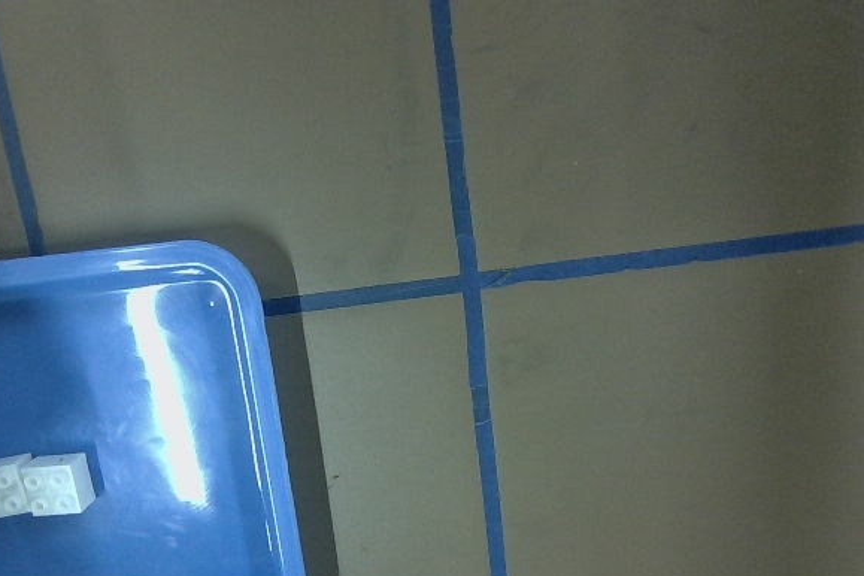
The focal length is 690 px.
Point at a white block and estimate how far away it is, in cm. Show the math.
Location: (55, 481)
Endpoints: (26, 490), (89, 479)
Apparent size = √((89 − 26)² + (490 − 479)²) = 64 px
Physical size ≈ 3.7 cm
Depth = focal length × physical size / apparent size = 690 × 3.7 / 64 = 39.9 cm
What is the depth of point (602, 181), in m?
0.37
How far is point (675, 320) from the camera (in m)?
0.39
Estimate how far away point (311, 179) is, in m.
0.38
